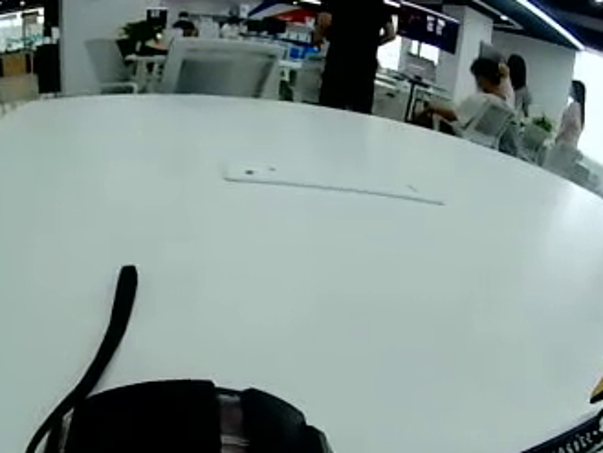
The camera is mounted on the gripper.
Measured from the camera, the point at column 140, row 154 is 46 centimeters away.
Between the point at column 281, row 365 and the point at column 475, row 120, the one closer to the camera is the point at column 281, row 365.
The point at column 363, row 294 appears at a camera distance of 28 centimeters.
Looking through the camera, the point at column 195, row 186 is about 39 centimeters away.
